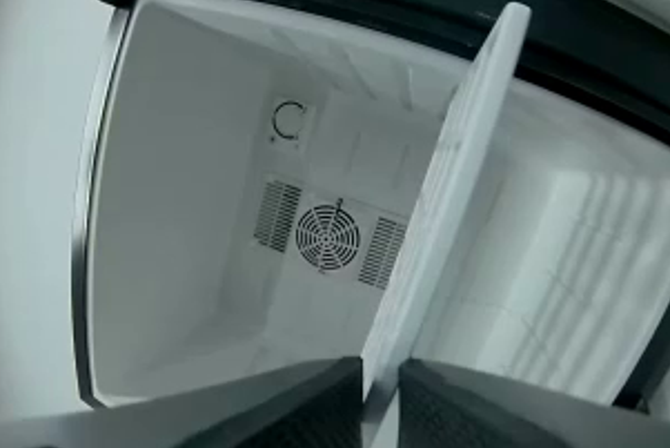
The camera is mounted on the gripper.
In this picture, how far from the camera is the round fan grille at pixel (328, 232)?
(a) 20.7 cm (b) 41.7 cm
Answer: (b)
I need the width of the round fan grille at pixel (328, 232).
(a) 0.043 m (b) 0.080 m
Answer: (b)
